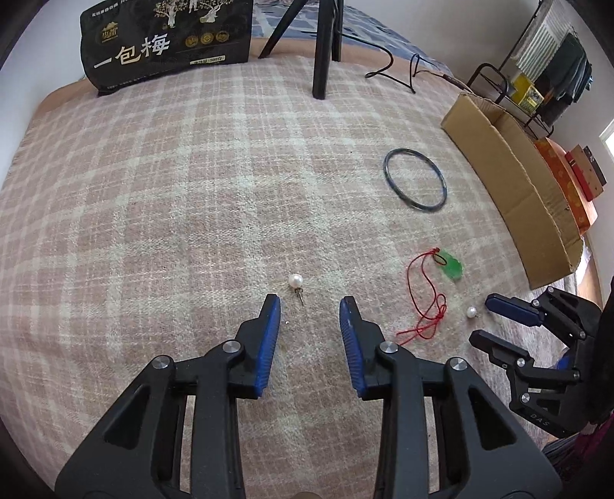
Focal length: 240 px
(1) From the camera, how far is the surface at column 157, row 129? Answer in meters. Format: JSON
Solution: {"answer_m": 0.169}
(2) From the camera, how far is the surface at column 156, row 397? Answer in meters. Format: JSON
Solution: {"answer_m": 0.049}
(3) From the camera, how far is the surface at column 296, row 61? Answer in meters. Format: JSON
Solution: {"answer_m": 0.263}
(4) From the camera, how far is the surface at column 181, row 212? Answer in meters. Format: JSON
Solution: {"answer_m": 0.142}
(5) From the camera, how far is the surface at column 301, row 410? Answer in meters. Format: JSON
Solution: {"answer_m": 0.108}
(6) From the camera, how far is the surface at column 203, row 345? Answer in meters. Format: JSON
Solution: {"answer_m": 0.113}
